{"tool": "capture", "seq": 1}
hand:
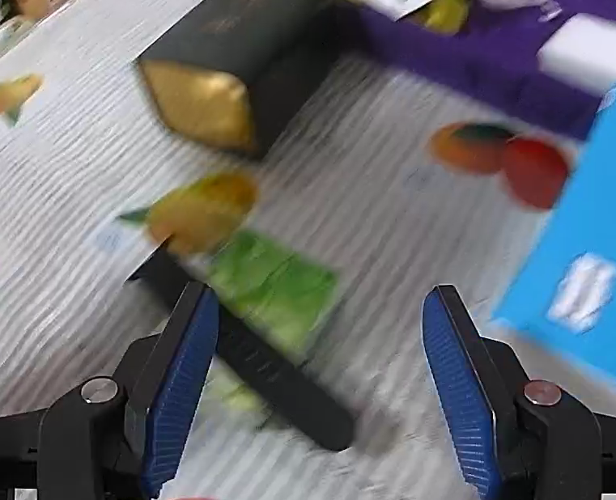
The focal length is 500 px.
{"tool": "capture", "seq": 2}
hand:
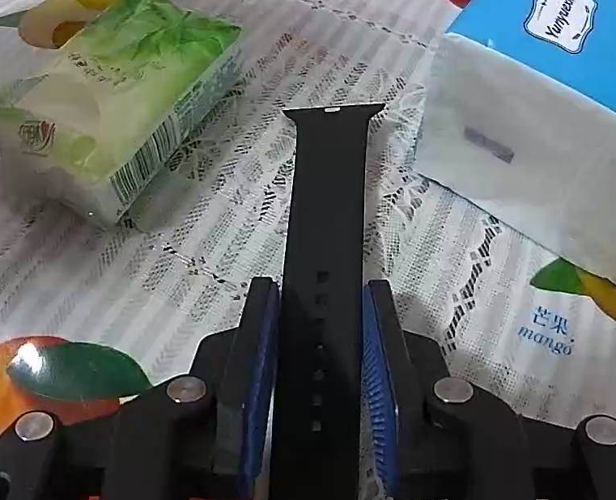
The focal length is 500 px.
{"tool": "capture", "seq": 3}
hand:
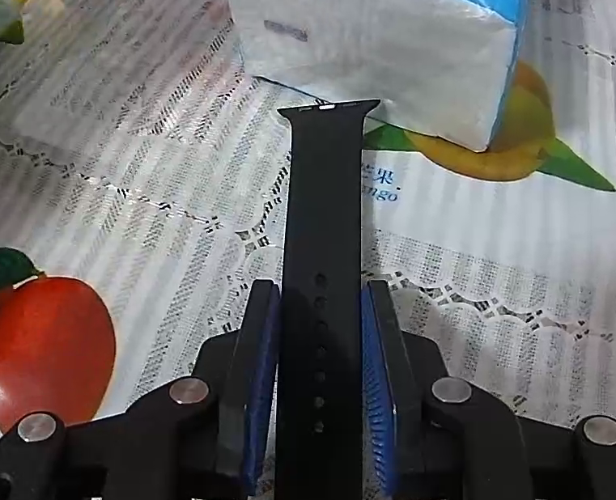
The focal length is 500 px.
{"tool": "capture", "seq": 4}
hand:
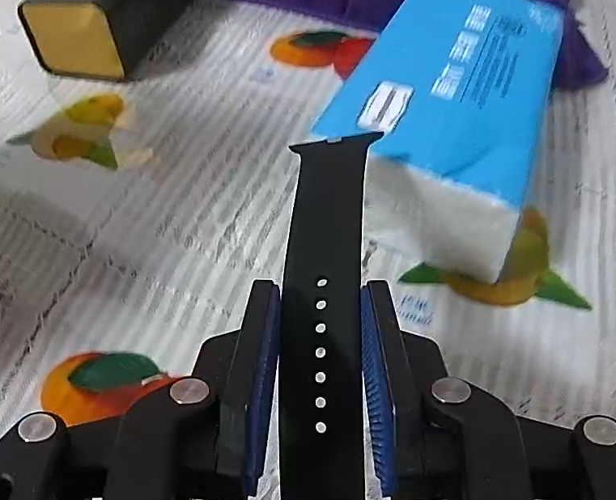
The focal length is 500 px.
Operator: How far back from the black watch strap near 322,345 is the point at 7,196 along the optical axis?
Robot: 12.7 cm farther.
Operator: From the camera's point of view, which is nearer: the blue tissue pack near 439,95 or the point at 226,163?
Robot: The blue tissue pack near 439,95.
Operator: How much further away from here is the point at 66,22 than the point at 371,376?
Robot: The point at 66,22 is 16.4 cm farther back.
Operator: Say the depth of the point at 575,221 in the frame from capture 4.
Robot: Its depth is about 22.3 cm.
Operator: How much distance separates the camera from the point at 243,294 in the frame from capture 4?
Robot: Maybe 21.2 cm.
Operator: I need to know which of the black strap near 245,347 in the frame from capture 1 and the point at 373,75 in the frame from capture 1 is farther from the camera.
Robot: The point at 373,75 in the frame from capture 1 sits farther back.
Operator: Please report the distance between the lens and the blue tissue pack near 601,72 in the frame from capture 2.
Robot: 9.6 cm, roughly.
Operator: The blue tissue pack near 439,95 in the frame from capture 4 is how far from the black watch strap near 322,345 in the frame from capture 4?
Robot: I'd say 12.1 cm.
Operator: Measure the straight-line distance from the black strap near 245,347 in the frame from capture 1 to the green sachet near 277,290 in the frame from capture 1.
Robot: Looks like 3.0 cm.
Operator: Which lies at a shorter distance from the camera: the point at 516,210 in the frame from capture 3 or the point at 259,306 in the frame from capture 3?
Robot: The point at 259,306 in the frame from capture 3, it seems.
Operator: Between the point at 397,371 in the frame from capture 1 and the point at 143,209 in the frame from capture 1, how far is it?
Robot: Around 16.4 cm.
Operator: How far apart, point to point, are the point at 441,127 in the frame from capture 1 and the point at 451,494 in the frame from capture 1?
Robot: Just about 20.0 cm.
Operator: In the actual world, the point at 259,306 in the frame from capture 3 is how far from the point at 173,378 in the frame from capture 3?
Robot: About 3.5 cm apart.
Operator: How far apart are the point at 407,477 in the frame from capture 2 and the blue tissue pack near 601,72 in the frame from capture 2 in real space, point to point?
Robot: Around 9.6 cm.
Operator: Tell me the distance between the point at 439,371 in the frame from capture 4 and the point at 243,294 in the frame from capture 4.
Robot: Just about 13.0 cm.
